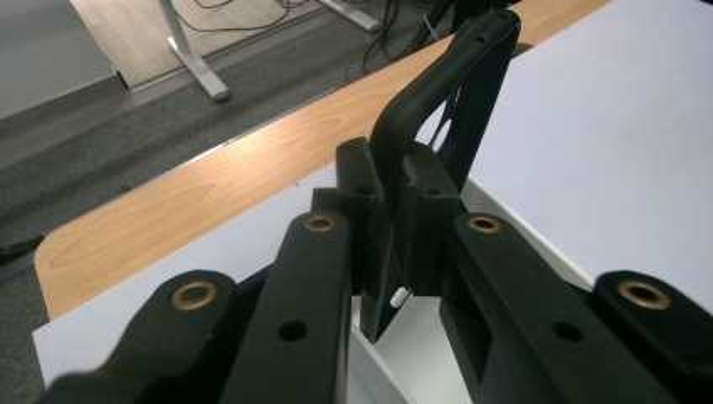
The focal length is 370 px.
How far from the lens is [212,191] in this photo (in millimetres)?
332

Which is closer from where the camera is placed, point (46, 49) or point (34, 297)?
point (34, 297)

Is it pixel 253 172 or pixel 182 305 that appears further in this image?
pixel 253 172

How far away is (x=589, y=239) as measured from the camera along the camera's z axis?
27.2cm

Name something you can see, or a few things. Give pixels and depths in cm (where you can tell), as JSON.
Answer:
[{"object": "white bin", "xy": [417, 342], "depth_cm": 22.6}, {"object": "case", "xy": [454, 93]}]

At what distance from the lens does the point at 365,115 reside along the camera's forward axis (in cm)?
39.0

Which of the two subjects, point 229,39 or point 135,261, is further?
point 229,39

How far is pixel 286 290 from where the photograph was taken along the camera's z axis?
0.061 m

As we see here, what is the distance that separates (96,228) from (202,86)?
1.278 meters

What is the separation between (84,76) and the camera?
1.348 meters

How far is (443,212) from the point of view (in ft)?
0.277

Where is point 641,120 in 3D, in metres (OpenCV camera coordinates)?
(0.280, -0.079, 0.352)

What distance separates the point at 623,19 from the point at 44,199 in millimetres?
1515

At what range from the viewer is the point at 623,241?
27.1 centimetres

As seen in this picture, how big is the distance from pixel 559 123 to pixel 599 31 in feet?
0.659

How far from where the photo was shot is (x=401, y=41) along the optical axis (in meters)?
1.667

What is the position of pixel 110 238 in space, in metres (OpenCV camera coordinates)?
(-0.206, 0.031, 0.304)

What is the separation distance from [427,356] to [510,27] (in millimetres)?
183
